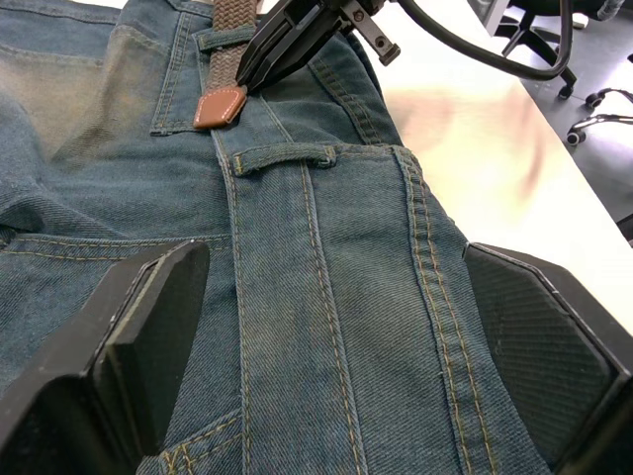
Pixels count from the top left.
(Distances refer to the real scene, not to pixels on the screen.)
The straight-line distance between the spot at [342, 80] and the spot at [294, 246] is 151 mm.
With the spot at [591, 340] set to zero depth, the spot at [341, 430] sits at 77 mm.
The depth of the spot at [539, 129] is 319 mm.
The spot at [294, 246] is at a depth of 178 mm.
